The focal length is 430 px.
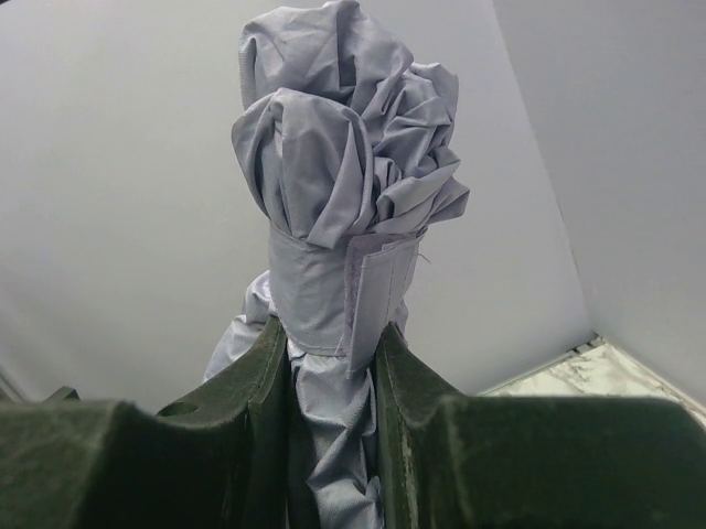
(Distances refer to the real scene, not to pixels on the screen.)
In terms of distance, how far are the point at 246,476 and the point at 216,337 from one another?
756 mm

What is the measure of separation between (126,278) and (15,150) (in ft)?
0.80

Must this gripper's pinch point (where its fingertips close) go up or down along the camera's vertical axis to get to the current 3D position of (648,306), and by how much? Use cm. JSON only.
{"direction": "down", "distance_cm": 4.3}

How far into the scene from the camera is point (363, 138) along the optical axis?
95 mm

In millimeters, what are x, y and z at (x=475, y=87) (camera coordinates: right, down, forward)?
(196, -293, 704)

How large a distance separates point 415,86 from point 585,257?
0.80 metres

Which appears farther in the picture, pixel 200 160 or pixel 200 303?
pixel 200 303

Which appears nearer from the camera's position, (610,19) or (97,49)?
(610,19)

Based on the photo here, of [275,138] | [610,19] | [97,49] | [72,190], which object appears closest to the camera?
[275,138]

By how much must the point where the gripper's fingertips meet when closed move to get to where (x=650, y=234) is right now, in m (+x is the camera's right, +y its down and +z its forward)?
(0.409, -0.064, 0.437)

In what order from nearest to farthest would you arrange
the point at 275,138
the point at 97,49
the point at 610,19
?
1. the point at 275,138
2. the point at 610,19
3. the point at 97,49

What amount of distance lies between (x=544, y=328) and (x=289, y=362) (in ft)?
2.85

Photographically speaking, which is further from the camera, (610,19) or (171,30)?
(171,30)

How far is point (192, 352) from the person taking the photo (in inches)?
30.76

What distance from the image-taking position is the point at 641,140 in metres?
0.52

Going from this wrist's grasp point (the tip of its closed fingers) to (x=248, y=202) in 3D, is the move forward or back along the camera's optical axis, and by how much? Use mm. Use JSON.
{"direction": "forward", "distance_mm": 560}

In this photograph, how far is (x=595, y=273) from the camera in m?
0.78

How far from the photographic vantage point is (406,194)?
0.325 ft

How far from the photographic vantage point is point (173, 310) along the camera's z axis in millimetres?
751

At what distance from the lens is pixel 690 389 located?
65.7 centimetres

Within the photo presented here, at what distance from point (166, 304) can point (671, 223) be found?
763 mm

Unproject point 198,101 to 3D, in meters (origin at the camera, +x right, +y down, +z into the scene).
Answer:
(-0.239, -0.250, 0.652)

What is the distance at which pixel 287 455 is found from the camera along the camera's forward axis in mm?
103

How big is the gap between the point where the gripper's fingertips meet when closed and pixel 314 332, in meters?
0.04

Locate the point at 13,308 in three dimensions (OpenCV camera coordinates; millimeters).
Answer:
(-571, 69, 714)

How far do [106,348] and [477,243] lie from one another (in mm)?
690

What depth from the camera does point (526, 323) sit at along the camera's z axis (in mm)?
863
